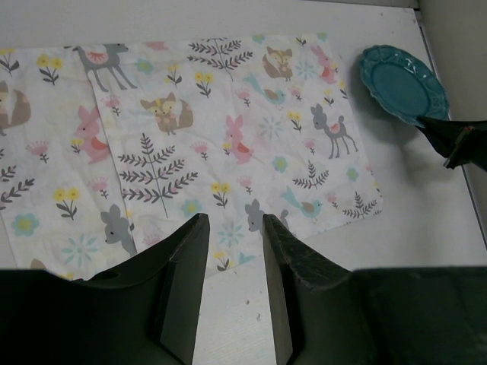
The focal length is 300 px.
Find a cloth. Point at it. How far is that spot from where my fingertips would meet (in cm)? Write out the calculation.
Where the fingertips would meet: at (233, 219), depth ≈ 14.9 cm
Cloth: at (233, 129), depth ≈ 45.7 cm
Forward = object depth - fingertip depth = 45.7 - 14.9 = 30.8 cm
Right of the fingertips ≈ -1.2 cm
Down from the fingertips ≈ -10.4 cm
Straight-line distance = √(forward² + right² + down²) = √(30.8² + (-1.2)² + (-10.4)²) = 32.5 cm
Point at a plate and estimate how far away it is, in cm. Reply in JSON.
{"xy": [406, 89], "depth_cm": 60.3}
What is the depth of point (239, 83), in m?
0.47
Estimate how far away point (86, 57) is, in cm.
39.3
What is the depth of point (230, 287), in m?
0.42
